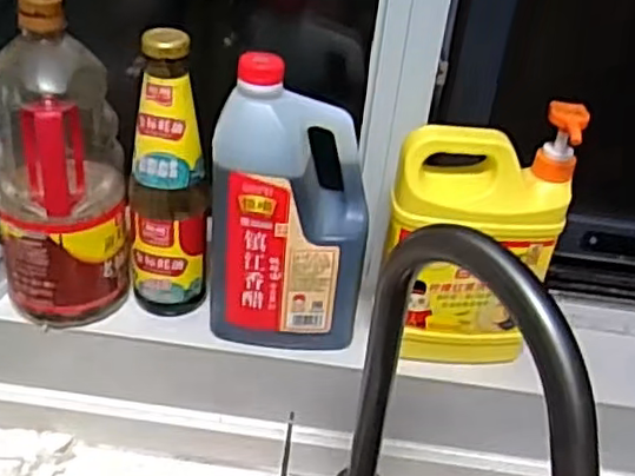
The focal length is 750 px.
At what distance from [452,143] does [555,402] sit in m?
0.285

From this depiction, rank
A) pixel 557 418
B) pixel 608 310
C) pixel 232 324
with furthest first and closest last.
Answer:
pixel 608 310
pixel 232 324
pixel 557 418

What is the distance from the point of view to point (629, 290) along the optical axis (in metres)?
0.783

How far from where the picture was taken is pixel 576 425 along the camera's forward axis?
367 mm

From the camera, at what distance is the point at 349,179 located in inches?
25.28

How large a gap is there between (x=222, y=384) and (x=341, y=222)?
0.221m

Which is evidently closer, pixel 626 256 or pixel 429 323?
pixel 429 323

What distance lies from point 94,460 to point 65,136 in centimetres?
32.8

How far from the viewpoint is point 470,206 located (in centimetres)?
61.6

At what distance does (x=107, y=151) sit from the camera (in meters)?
0.639

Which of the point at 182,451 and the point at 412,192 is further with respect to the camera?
the point at 182,451

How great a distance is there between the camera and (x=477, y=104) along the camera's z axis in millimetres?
721

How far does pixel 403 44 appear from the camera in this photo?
0.633m

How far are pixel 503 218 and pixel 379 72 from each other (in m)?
0.165

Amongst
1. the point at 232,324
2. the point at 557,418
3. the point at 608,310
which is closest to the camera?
the point at 557,418

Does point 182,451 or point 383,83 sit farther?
point 182,451

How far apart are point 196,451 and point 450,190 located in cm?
36.4

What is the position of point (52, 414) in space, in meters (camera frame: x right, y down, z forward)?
(-0.261, 0.174, 0.741)

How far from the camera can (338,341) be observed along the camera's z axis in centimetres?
69.1

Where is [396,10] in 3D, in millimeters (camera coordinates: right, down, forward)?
(65, -188, 622)

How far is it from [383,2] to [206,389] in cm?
40.6

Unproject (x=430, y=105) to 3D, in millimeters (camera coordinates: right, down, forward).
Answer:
(99, -116, 659)

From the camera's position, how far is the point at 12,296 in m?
0.692
